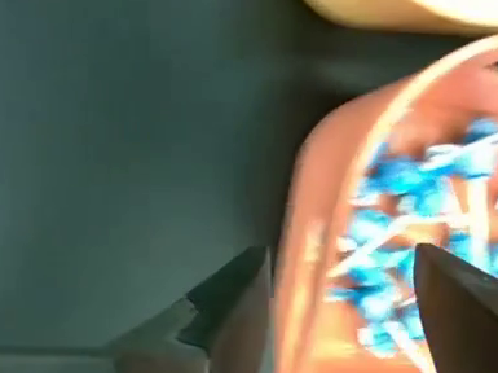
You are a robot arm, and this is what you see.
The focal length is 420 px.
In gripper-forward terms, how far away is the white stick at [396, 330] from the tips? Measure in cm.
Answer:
11.0
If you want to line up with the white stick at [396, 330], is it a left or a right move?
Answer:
right
